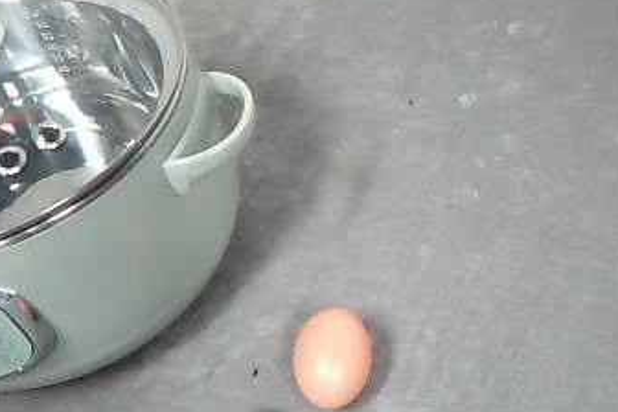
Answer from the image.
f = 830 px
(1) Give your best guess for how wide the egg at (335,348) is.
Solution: 4.2 cm, roughly.
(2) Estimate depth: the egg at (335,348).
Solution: Looks like 43.6 cm.
